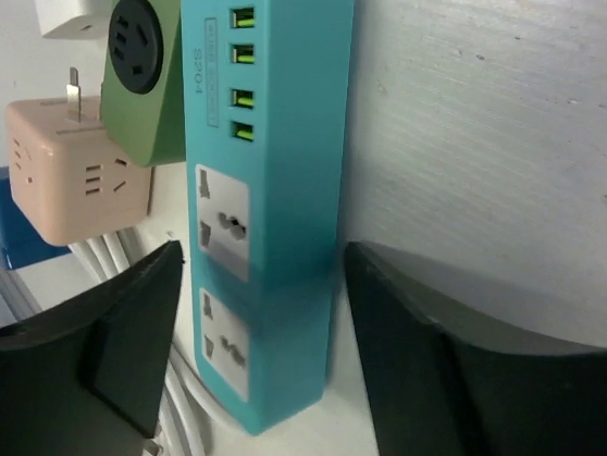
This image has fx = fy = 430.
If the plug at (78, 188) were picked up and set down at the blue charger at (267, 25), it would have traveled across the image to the right.
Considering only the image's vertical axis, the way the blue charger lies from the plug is up.
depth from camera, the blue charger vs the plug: closer
